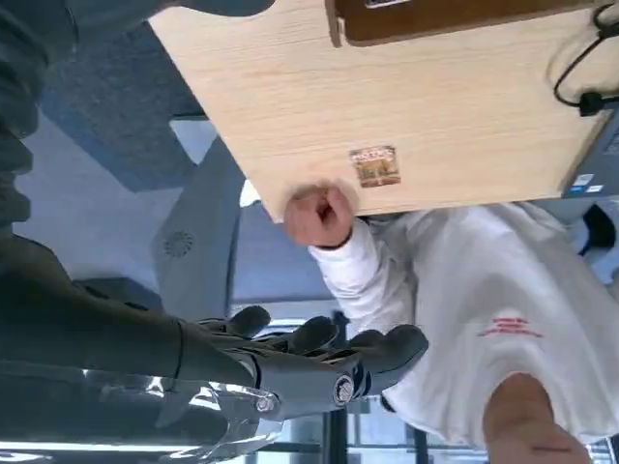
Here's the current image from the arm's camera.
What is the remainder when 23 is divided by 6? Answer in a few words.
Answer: The remainder is 5.
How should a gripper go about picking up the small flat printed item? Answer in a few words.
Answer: Pinch it gently by its edges.
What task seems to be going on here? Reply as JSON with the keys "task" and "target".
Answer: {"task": "reaching toward a tabletop, perhaps to pick up or hand over an item", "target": "small printed square item on the table"}
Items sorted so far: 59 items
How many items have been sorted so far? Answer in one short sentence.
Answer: So far, 59 items have been sorted.
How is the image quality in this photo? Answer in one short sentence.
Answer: The scene is brightly lit but somewhat soft and blurry.
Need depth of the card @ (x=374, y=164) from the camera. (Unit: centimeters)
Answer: I'd estimate 53.4 centimeters.
